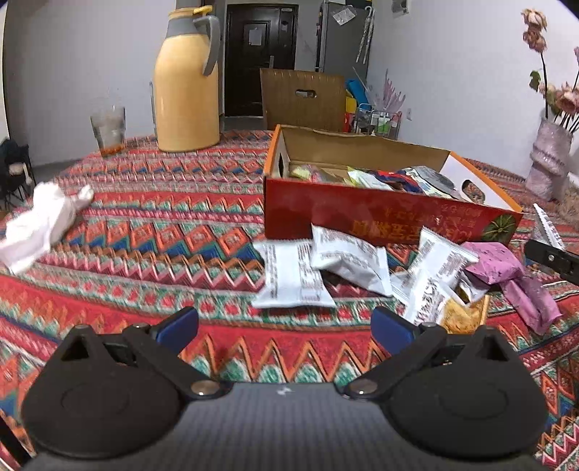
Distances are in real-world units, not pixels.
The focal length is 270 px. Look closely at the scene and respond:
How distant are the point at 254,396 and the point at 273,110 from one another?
3.738 ft

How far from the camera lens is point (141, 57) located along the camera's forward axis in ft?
6.263

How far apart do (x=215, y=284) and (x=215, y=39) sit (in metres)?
0.434

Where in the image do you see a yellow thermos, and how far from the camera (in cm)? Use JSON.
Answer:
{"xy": [186, 83], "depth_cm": 42.6}

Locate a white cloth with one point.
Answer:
(40,221)

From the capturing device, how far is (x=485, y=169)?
61.3 centimetres

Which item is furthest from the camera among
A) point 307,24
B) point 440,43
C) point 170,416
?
point 307,24

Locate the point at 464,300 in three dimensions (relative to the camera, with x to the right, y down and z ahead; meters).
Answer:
(0.164, 0.054, 0.205)

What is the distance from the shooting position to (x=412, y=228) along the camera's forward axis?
262mm

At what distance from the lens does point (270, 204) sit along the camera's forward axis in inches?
9.97

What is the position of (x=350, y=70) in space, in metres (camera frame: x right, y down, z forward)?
(0.717, -1.875, 2.477)

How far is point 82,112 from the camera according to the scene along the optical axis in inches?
84.05

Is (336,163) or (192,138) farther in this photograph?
(192,138)

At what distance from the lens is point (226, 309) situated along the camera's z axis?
0.666ft

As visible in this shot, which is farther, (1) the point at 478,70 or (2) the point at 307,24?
(2) the point at 307,24

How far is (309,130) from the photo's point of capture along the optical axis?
41.8 cm

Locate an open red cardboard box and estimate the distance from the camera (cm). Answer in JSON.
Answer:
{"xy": [380, 214], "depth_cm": 25.2}

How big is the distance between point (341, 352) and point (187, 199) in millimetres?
271

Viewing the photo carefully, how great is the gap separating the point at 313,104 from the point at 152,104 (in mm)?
2018

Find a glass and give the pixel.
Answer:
(109, 129)

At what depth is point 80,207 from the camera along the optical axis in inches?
12.11
